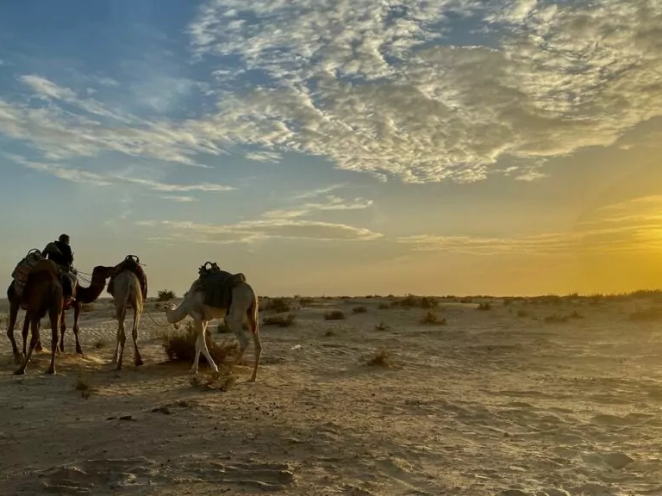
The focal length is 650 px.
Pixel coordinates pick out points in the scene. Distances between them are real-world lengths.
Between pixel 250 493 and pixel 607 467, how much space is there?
15.0 ft

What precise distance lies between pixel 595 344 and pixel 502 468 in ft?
46.0

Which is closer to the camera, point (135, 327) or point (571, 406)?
point (571, 406)

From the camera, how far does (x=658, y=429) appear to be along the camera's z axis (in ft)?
33.0

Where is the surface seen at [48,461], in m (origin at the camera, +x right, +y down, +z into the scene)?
(-3.32, 2.51, 7.56)

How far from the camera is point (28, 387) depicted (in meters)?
11.1

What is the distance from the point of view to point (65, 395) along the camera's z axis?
35.0ft

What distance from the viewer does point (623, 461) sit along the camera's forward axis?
8.41 meters

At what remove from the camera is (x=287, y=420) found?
9.50 meters

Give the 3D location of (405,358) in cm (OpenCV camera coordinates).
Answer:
(194, 289, 1703)

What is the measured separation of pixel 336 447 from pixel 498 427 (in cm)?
303

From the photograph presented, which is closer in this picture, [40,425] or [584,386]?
[40,425]

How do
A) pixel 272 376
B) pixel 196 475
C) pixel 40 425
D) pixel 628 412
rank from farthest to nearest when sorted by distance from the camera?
1. pixel 272 376
2. pixel 628 412
3. pixel 40 425
4. pixel 196 475

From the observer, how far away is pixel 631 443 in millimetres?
9221

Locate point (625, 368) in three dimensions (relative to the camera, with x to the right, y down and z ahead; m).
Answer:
(7.18, 2.94, 16.11)

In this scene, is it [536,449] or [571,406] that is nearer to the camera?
[536,449]

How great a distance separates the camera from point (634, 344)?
20457 mm

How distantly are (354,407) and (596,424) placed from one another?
3815 mm

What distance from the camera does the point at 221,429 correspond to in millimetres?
8874

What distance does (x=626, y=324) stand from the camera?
25.9 m

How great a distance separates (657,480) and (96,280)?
11981mm

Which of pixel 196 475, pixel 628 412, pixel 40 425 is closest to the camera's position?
pixel 196 475

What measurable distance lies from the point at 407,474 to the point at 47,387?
22.1 feet
